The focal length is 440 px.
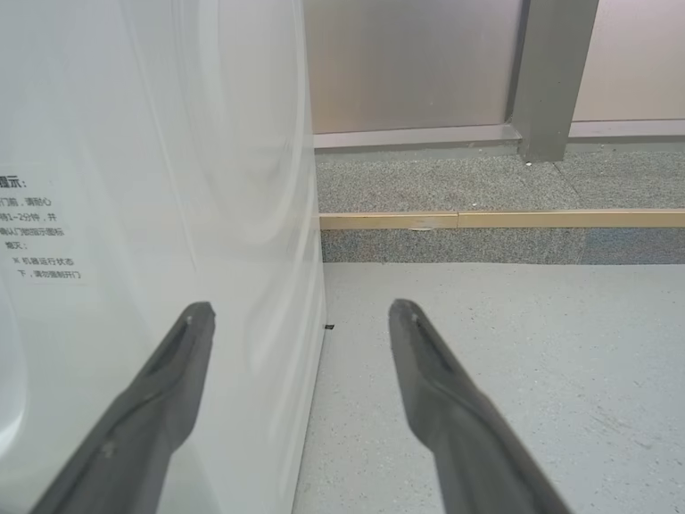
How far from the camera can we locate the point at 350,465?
57.4 centimetres

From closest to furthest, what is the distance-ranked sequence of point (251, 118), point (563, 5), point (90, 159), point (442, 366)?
point (442, 366)
point (90, 159)
point (251, 118)
point (563, 5)

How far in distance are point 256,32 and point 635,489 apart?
644 millimetres

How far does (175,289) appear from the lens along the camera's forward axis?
0.213 metres

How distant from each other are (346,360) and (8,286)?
1.913ft

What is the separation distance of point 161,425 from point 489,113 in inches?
48.19

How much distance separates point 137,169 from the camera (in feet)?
0.581

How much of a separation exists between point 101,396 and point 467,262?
0.813 m

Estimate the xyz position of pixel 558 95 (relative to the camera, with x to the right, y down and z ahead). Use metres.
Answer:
(0.469, -0.351, 0.985)

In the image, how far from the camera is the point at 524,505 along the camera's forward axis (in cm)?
6.4

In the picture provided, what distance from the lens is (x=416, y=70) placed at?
3.579 ft

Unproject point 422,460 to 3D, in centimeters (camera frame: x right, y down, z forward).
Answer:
(10.2, 26.2, 57.8)

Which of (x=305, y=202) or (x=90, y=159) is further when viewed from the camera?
(x=305, y=202)

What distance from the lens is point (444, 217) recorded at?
2.909 ft

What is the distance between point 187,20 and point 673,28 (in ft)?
3.866

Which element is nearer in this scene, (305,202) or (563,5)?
(305,202)

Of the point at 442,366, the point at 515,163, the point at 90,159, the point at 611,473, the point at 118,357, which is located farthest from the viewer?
the point at 515,163

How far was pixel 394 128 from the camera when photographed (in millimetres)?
1172

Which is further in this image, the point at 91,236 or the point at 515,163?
the point at 515,163

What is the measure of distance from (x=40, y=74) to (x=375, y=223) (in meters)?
0.784

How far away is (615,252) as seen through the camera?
35.34 inches

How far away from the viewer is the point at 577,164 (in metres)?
1.032

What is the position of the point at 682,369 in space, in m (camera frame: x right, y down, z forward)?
(0.508, 0.169, 0.690)
